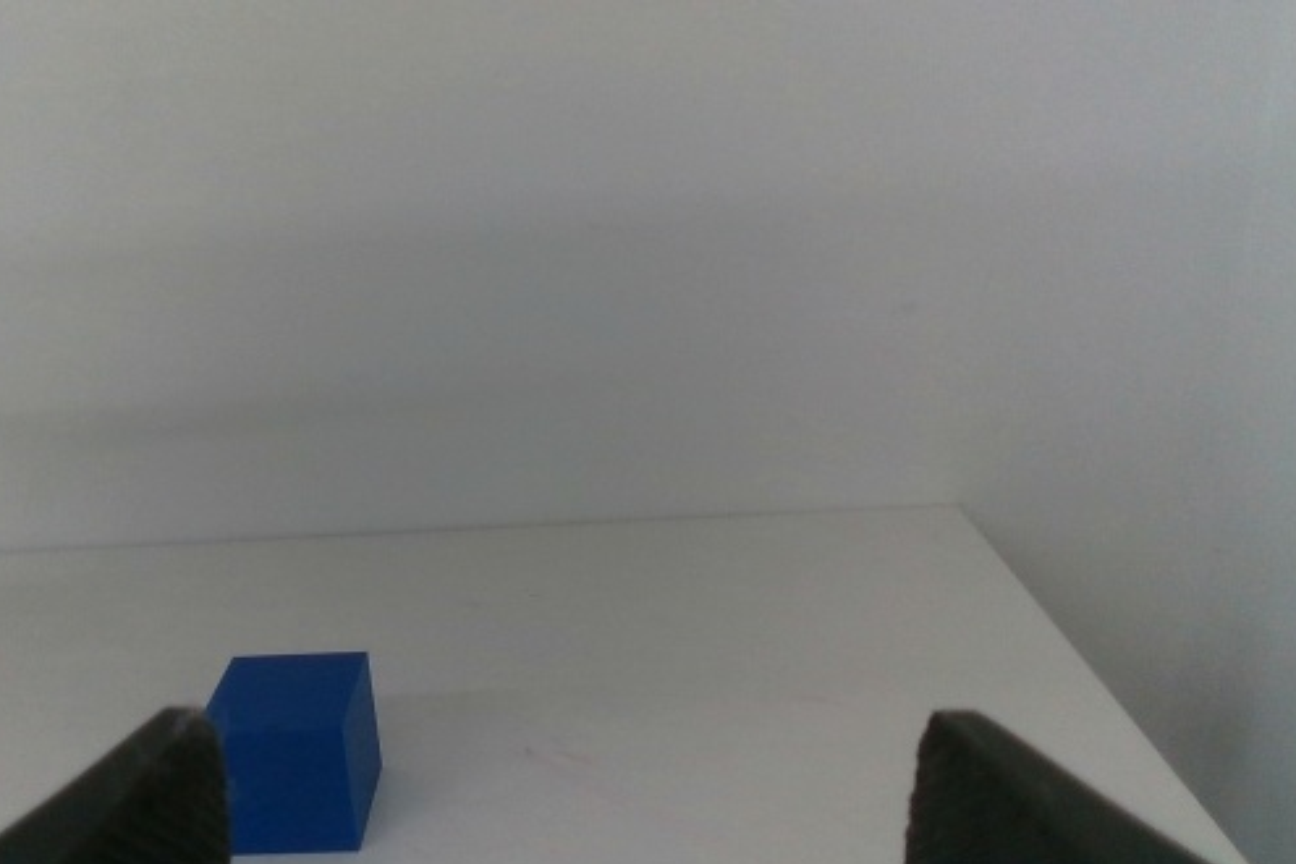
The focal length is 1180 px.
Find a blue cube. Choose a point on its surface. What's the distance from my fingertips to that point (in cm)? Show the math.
Where the fingertips would meet: at (563, 796), depth: about 11.9 cm
Blue cube: at (289, 708), depth: about 40.5 cm
Ahead = object depth - fingertip depth = 40.5 - 11.9 = 28.6 cm
Right of the fingertips: about -7.6 cm
Down from the fingertips: about 4.7 cm
Total distance = sqrt(ahead^2 + right^2 + down^2) = sqrt(28.6^2 + (-7.6)^2 + 4.7^2) = 30.0 cm
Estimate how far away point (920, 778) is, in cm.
11.6
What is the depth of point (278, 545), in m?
0.678
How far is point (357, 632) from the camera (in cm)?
57.1
